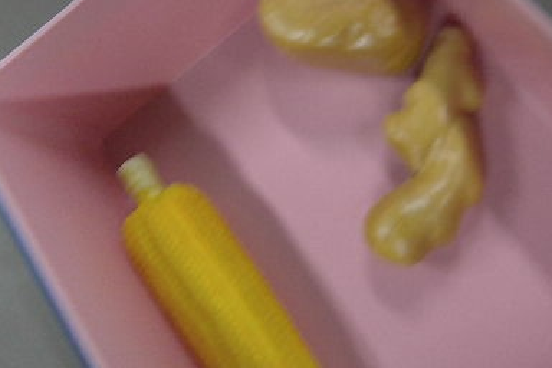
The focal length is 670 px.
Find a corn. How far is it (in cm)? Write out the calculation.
Pixel: (187, 256)
Edge pixels: (182, 335), (264, 279)
Size in pixels = √((264 - 182)² + (335 - 279)²) = 99 px
Actual size ≈ 5.1 cm
Depth = focal length × actual size / size in pixels = 670 × 5.1 / 99 = 34.5 cm
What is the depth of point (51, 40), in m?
0.35
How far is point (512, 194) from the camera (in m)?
0.36
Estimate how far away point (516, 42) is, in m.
0.34
